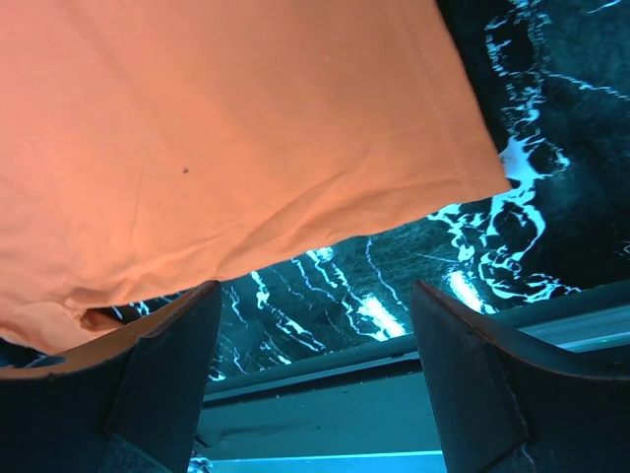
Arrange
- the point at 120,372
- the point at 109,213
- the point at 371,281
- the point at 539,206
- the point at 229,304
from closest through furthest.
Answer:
the point at 120,372, the point at 539,206, the point at 371,281, the point at 109,213, the point at 229,304

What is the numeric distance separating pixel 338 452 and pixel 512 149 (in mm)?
400

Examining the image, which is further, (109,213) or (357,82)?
(109,213)

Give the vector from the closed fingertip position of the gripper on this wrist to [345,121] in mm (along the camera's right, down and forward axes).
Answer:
(15, -79, 43)

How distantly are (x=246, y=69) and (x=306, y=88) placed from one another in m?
0.031

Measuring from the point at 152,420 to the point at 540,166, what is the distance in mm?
188

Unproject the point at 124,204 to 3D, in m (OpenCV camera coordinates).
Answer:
(-0.140, -0.026, 0.275)

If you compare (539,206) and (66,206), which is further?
(66,206)

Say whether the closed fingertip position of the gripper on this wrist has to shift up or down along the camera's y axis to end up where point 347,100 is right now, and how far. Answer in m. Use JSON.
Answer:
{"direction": "up", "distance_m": 0.087}

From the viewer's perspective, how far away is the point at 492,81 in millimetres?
164

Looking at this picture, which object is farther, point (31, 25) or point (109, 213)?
point (109, 213)

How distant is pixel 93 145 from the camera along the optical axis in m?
0.248

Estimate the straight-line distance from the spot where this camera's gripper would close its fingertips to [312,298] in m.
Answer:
0.141

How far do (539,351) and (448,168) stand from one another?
0.126 metres

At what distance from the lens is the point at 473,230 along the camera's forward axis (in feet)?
0.701

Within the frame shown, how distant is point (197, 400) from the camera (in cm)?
12.1

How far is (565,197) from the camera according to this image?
188mm

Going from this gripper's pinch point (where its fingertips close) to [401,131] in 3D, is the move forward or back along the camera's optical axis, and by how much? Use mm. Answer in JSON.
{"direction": "forward", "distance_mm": 38}

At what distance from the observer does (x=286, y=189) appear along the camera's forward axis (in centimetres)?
22.8

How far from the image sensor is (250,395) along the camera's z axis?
0.425 meters

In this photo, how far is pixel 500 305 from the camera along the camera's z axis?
0.244 meters

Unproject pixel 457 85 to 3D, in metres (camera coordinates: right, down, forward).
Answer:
(0.060, -0.067, 0.166)

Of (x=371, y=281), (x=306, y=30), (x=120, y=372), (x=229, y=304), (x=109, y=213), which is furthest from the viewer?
(x=229, y=304)

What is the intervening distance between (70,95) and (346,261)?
0.197 m

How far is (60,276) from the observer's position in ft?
1.183

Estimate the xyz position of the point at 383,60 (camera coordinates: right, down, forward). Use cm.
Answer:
(2.9, -8.0, 17.0)

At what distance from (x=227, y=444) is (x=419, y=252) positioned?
44.9 cm
